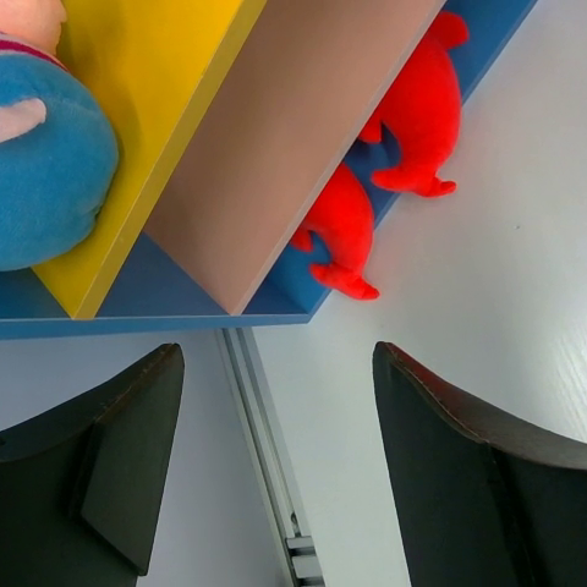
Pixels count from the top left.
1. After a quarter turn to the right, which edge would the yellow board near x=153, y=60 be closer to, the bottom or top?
Top.
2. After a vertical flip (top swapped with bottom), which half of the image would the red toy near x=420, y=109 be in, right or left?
Right.
